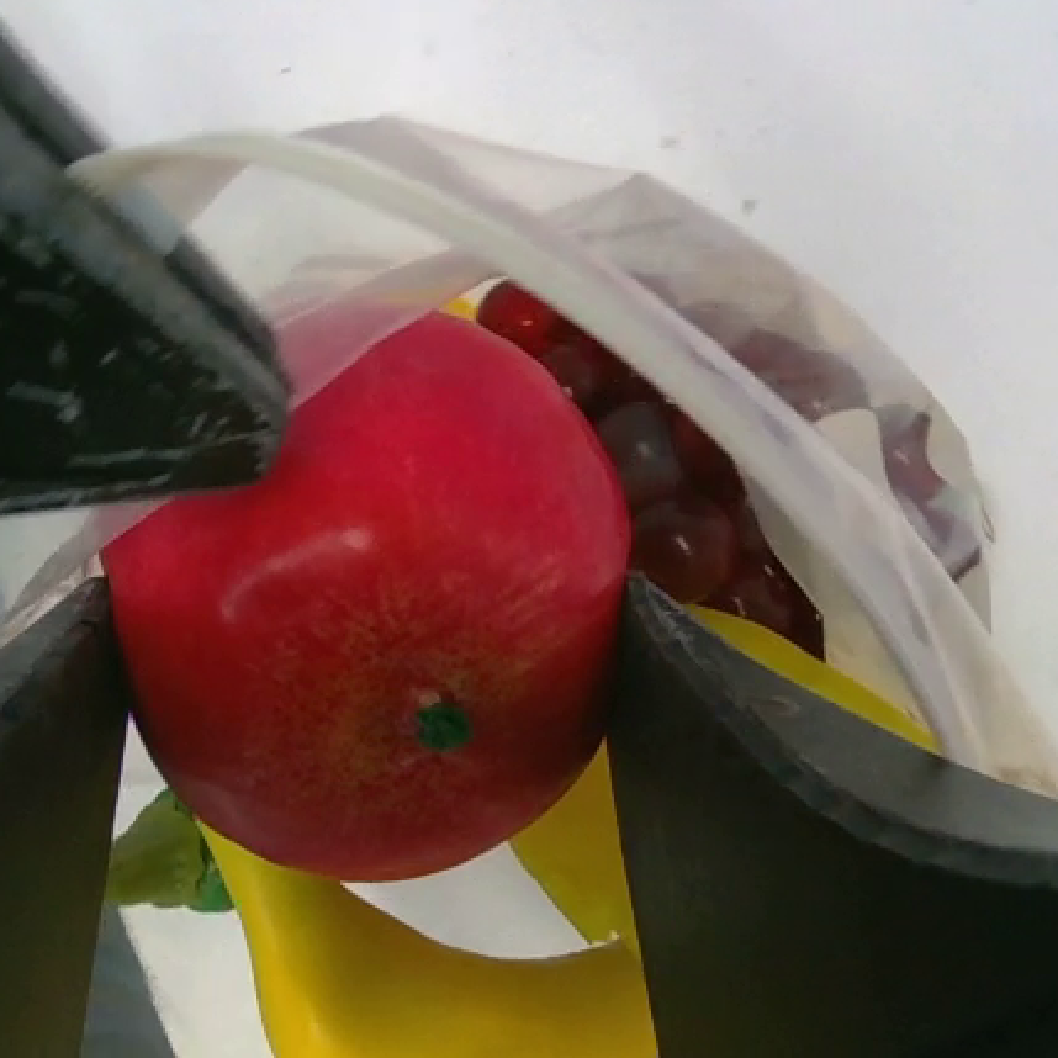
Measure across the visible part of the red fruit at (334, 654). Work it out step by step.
Actual size: about 6.8 cm
Edge pixels: (189, 805), (576, 407)
Size in the image = sqrt((576 - 189)^2 + (805 - 407)^2) = 555 px
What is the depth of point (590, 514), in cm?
12.7
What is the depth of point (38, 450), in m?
0.092
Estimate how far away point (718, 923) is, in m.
0.095
